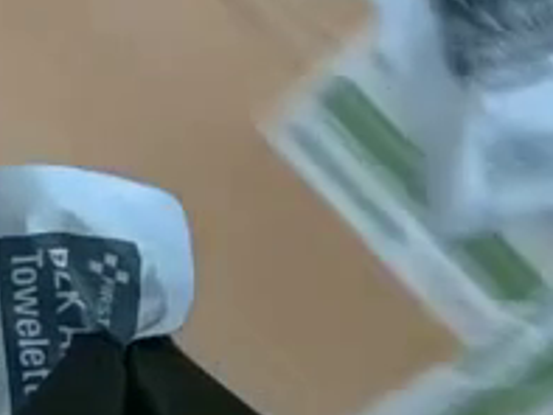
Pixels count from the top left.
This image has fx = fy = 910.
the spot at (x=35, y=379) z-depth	10 centimetres
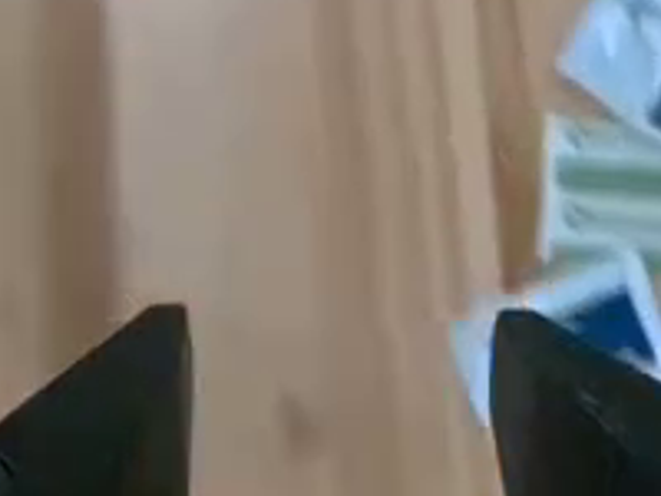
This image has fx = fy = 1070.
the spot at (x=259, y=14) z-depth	25 centimetres
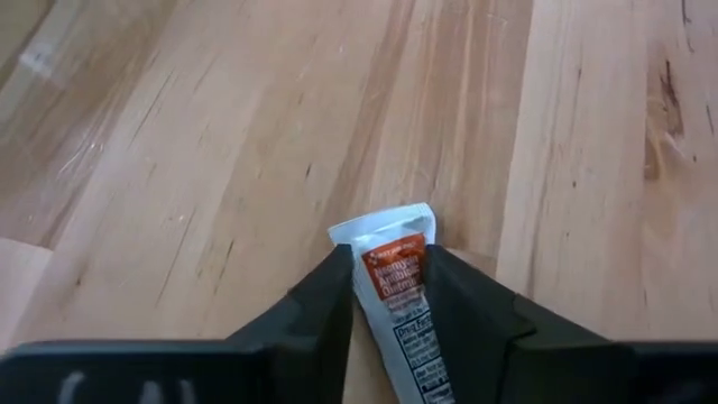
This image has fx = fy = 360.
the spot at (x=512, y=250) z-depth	11 centimetres
